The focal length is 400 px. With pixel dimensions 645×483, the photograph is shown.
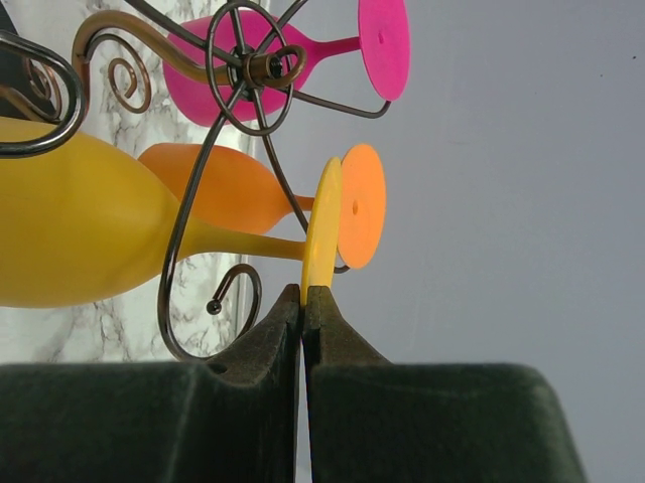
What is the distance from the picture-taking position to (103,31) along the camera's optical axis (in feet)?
0.689

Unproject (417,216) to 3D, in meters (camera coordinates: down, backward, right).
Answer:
(-0.036, -0.539, 0.126)

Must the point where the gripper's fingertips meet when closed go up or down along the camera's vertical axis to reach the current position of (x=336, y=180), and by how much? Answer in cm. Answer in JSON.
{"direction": "up", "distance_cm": 4.4}

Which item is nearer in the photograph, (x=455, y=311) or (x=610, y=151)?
(x=610, y=151)

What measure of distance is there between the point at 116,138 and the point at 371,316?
1.327 ft

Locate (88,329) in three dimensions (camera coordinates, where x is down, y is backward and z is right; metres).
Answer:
(0.100, -0.456, -0.274)

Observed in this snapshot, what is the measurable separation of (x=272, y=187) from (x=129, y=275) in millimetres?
135

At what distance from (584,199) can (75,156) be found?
485 millimetres

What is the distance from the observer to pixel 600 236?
0.434m

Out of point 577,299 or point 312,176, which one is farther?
point 312,176

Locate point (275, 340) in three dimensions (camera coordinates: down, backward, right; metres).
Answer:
(0.022, -0.091, -0.011)

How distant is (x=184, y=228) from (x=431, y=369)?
0.132 m

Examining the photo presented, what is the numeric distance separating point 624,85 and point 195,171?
0.473 meters

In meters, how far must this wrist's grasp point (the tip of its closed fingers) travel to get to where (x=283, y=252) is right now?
0.018

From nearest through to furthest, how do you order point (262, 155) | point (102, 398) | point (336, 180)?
point (102, 398) < point (336, 180) < point (262, 155)

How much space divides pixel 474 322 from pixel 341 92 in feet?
1.226

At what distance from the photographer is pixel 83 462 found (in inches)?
1.16

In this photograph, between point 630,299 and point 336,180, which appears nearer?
point 336,180

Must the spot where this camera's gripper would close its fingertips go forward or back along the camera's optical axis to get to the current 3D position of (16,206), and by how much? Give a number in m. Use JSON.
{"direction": "back", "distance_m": 0.021}

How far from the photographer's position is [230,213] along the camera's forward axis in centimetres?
26.7

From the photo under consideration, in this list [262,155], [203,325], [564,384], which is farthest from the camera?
[262,155]

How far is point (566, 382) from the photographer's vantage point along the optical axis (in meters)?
0.458

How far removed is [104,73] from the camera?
42.8 centimetres

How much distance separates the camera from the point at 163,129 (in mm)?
503

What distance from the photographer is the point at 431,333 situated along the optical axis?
1.767 feet

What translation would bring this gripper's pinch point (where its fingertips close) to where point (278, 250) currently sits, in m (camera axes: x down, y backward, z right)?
(-0.016, -0.005, -0.011)

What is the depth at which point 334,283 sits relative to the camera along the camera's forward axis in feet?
1.996
